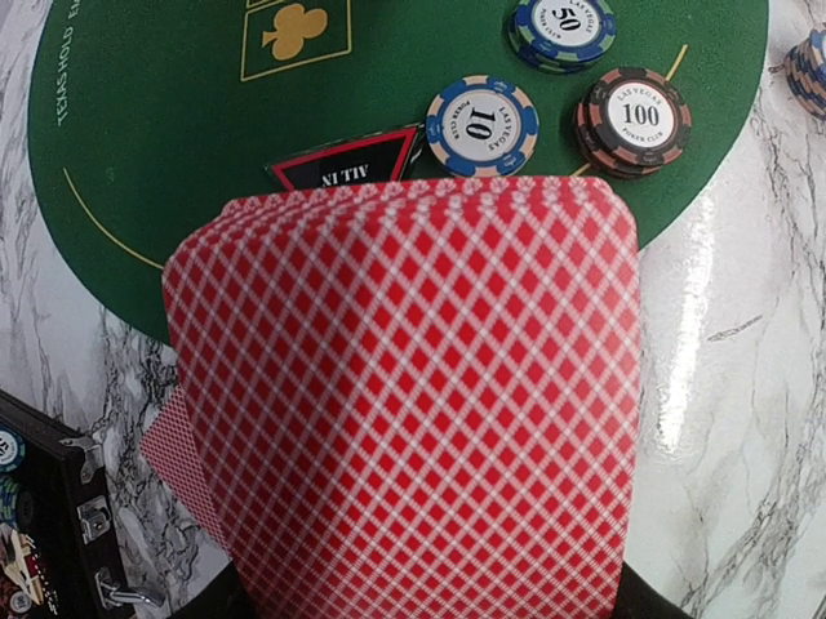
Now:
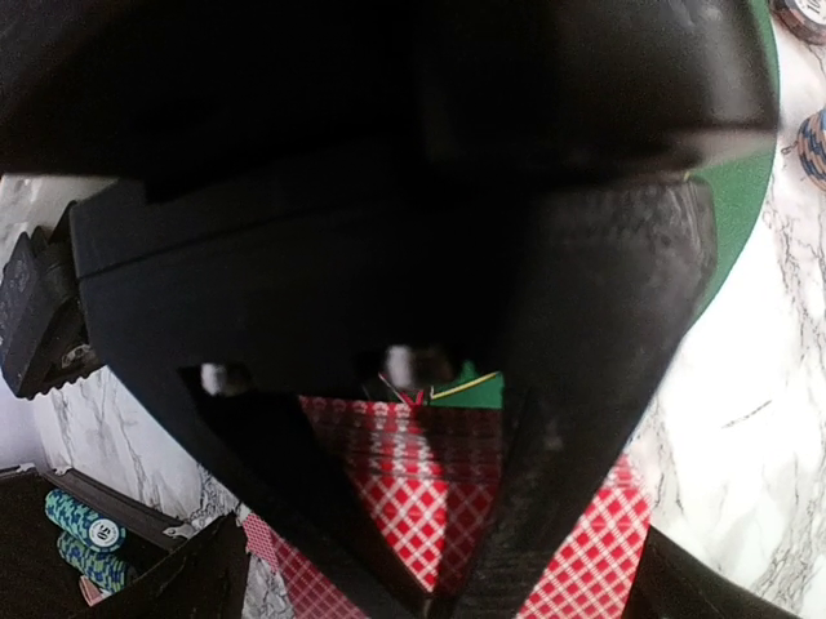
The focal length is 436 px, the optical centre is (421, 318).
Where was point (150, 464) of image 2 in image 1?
[57, 364]
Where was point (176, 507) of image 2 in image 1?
[78, 416]
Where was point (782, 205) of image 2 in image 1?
[770, 117]
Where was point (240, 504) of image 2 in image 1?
[145, 409]
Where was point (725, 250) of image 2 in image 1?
[713, 145]
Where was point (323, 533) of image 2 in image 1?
moved
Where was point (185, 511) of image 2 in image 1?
[87, 421]
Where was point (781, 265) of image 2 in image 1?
[770, 173]
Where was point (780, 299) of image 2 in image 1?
[769, 208]
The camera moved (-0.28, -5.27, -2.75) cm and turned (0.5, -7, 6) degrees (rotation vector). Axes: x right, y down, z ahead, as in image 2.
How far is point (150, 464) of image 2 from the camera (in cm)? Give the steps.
Match in image 1: (57, 364)
Lens distortion: too large to triangulate
Estimated depth ≈ 26.7 cm
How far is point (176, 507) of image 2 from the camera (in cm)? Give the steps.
Match in image 1: (78, 416)
Lens distortion: too large to triangulate
Estimated depth ≈ 26.3 cm
